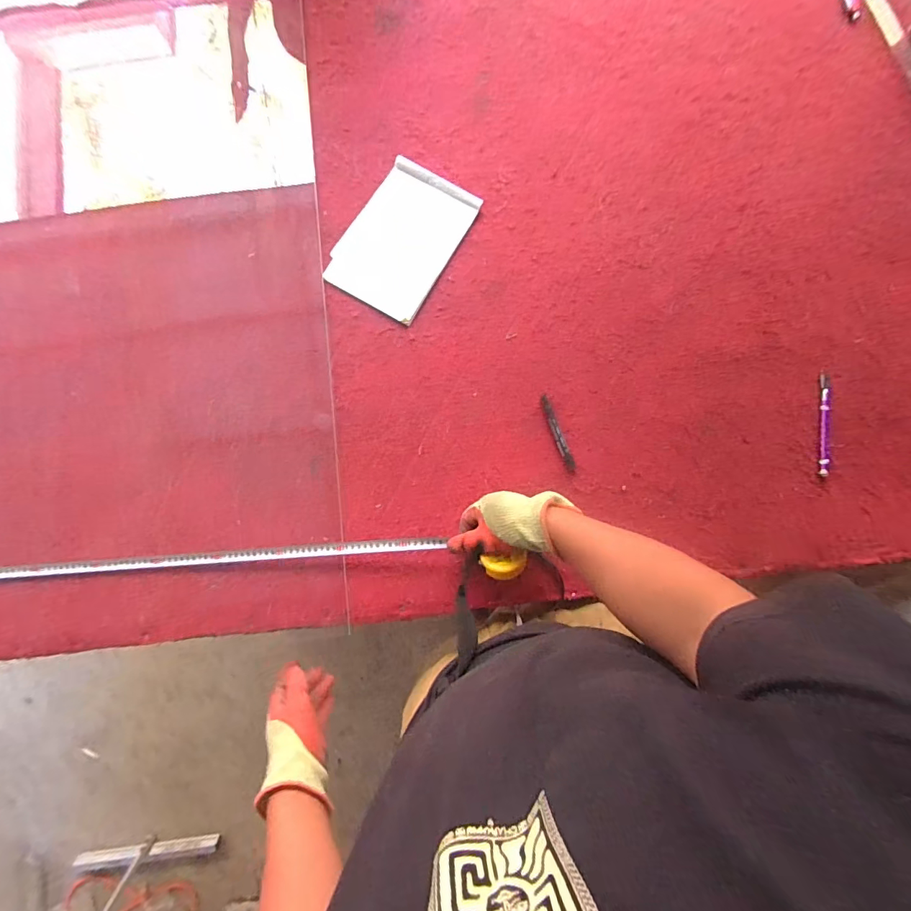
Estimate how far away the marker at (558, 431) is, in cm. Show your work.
Edge pixels: (541, 395), (573, 475)
Actual size parallel to the image plane ≈ 14.2 cm
Apparent size = √((573 − 541)² + (475 − 395)²) = 86 px
Focal length ≈ 450 px
Distance = focal length × actual size ÷ apparent size = 450 × 14.2 ÷ 86 = 74.3 cm
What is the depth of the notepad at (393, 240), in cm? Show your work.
Edge pixels: (438, 176), (360, 302)
Actual size parallel to the image plane ≈ 26.1 cm
Apparent size = √((438 − 360)² + (302 − 176)²) = 148 px
Distance = focal length × actual size ÷ apparent size = 450 × 26.1 ÷ 148 = 79.4 cm
